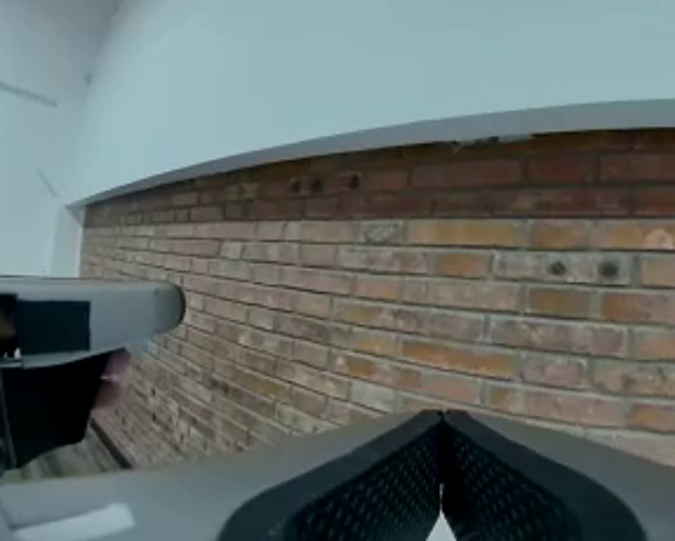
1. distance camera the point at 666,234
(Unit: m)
Around 0.379 metres
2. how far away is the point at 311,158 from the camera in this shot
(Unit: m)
Around 0.867 metres
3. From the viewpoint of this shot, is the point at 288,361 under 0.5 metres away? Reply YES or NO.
NO
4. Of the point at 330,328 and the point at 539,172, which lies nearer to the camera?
The point at 539,172
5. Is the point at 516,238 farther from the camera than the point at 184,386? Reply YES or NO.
NO
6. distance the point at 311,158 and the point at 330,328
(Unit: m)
Around 0.408 metres
